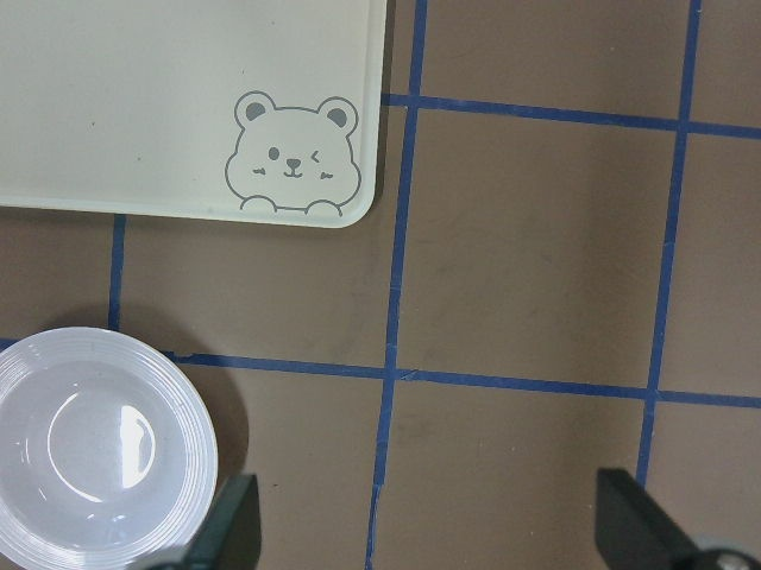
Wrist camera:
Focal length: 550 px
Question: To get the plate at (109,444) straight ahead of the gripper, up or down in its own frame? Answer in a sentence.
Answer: Go down.

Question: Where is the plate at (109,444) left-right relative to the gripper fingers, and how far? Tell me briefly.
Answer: 25.4 cm left or so.

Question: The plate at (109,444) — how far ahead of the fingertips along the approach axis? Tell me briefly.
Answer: Around 31.5 cm to go.

